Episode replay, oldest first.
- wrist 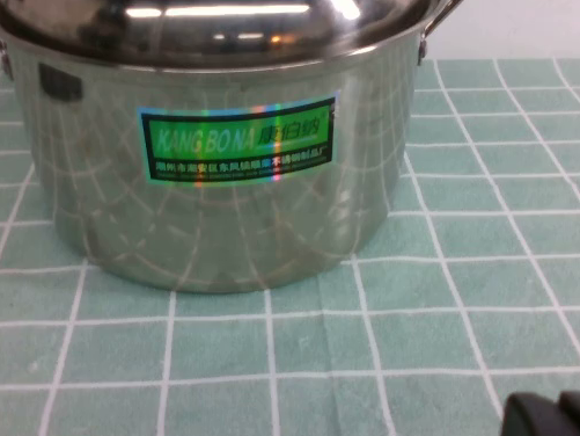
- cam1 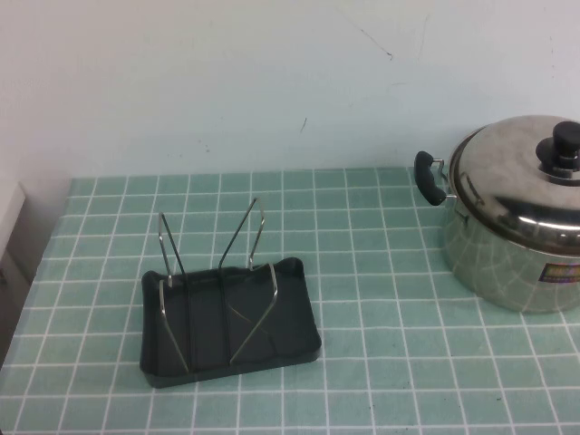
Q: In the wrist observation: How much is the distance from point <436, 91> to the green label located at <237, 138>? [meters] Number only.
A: 0.299
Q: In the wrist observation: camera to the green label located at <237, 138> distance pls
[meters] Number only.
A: 0.301
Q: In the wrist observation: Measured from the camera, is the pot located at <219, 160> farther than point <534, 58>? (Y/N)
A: N
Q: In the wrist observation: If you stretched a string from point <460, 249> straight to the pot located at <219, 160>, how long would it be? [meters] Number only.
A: 0.165
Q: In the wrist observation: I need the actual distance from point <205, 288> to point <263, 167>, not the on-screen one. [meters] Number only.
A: 0.080
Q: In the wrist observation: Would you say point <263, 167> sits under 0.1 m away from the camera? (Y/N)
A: N
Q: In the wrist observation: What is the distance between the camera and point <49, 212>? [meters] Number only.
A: 0.390
